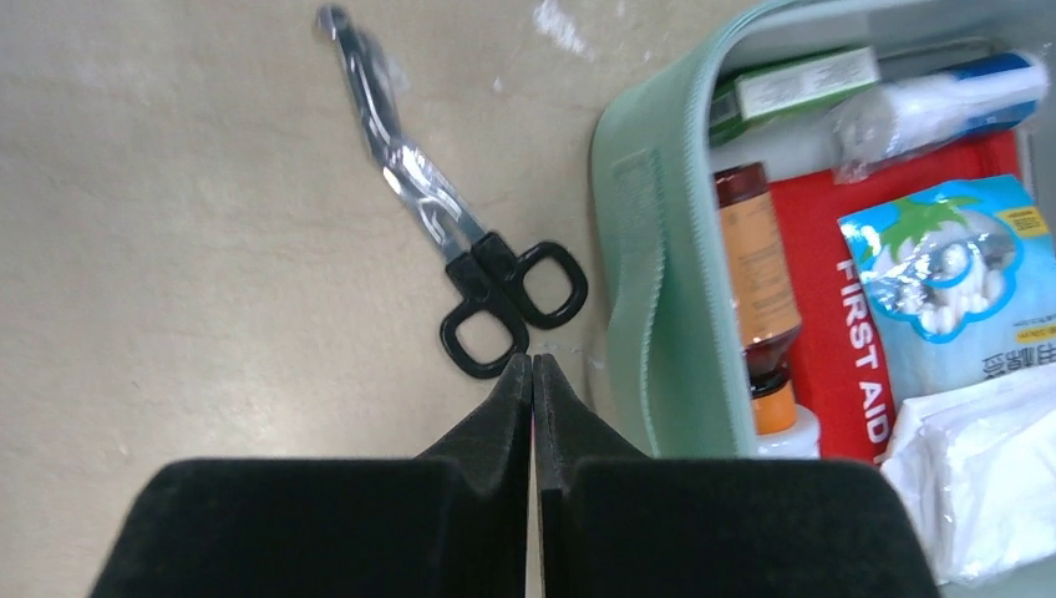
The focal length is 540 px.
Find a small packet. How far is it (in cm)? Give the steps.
Pixel: (952, 246)
Edge pixels: (932, 188), (992, 378)
Apparent size = sqrt((992 - 932)**2 + (378 - 188)**2) = 199 px
Physical size ~ 8.6 cm
Depth = focal length * physical size / apparent size = 540 * 8.6 / 199 = 23.3 cm
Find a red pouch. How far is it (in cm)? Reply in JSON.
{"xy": [837, 364], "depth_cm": 22.9}
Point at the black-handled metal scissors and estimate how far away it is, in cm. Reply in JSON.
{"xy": [486, 268], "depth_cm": 21.1}
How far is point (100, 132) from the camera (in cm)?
18.1
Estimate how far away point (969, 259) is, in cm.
21.7
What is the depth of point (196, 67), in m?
0.186
